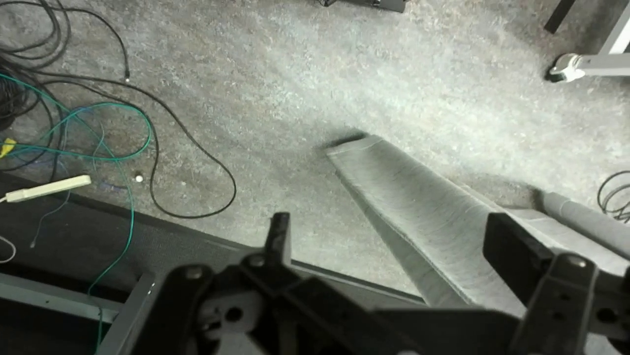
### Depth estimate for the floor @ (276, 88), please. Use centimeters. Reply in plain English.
123 cm from the camera.

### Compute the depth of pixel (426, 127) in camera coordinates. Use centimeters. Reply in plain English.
Its depth is about 134 cm.

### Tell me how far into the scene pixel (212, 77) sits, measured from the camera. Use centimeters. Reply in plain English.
Maybe 119 cm.

